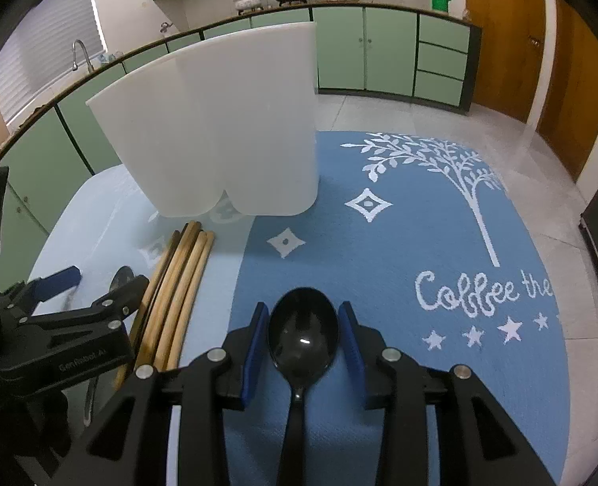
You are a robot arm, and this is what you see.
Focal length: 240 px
The z-distance from the camera to the spot at pixel 331,419 is 9.1 centimetres.
From the viewpoint of this photo, the spot at pixel 373,393 is 6.1 centimetres away.
Of the spot at pixel 128,100 and the spot at pixel 170,289, the one sitting further away is the spot at pixel 170,289.
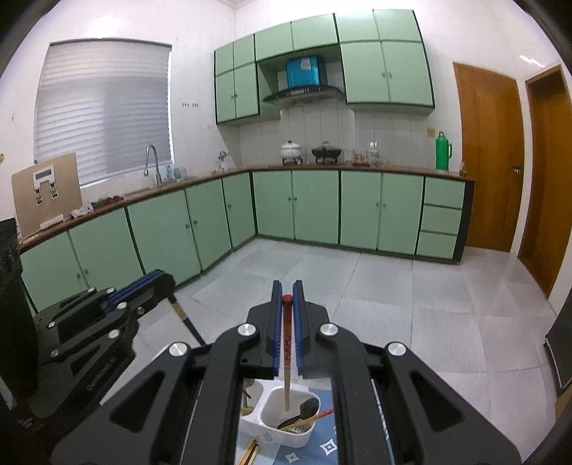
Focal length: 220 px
The z-distance from the camera to the spot at pixel 104,224 is 99.4 centimetres.
From the viewpoint of this photo, the spot at pixel 285,416 is 24.0 centimetres away.
Of the spot at pixel 188,287 and the spot at pixel 381,118, the one sitting further away is the spot at pixel 381,118.
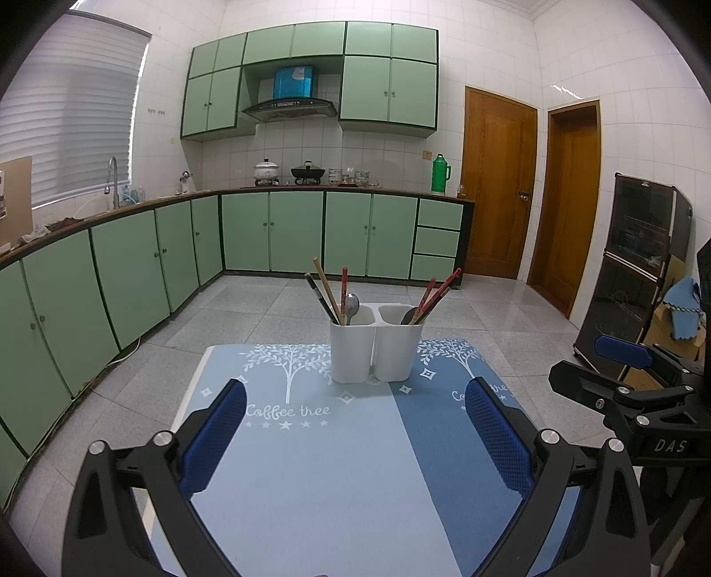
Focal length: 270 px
The z-distance from the camera to the spot at pixel 421,263 is 221.4 centimetres.
From the viewpoint of this photo, the spot at pixel 539,210 is 231.6 centimetres away.
Of the spot at pixel 473,150 and the spot at pixel 217,437, the one sitting further away is the spot at pixel 473,150.
